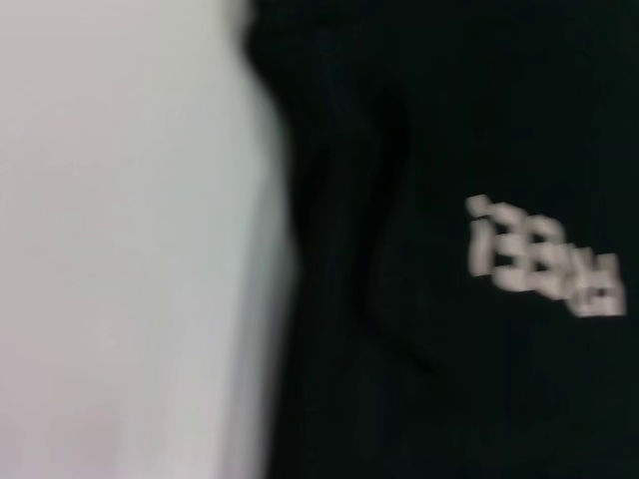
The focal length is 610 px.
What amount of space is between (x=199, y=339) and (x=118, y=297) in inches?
1.34

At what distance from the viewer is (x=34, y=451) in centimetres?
18.4

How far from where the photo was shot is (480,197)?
359 mm

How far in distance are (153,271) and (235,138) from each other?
0.235ft

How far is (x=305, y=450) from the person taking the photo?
245 millimetres

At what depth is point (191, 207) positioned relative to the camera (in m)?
0.238

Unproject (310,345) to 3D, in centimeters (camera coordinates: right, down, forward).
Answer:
(-0.1, 4.3, 25.2)

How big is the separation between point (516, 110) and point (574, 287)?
12.4 cm

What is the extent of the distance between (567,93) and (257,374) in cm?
35.1

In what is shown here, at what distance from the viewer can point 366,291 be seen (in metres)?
0.275

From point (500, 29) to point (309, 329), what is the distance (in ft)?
0.925

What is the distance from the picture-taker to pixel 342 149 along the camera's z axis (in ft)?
0.930

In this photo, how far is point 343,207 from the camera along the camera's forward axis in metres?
0.272

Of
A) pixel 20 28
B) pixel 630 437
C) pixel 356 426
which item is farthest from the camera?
pixel 630 437

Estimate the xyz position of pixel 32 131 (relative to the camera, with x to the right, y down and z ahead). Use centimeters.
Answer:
(-9.4, -3.7, 20.5)

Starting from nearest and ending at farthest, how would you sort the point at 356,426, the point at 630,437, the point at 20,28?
1. the point at 20,28
2. the point at 356,426
3. the point at 630,437

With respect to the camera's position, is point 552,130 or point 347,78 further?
point 552,130

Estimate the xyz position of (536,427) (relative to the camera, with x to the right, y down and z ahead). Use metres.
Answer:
(0.125, 0.103, 0.342)

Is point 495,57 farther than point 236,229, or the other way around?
point 495,57

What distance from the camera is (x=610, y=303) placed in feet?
1.414

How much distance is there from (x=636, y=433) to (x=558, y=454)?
9.8 cm

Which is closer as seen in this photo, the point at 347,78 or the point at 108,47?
the point at 108,47

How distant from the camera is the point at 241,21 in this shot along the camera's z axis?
277mm
